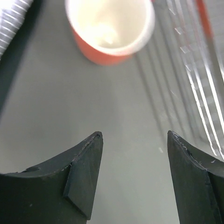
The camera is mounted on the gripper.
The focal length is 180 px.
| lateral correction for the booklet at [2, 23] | left |
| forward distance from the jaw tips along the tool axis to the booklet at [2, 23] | 14.0 centimetres |
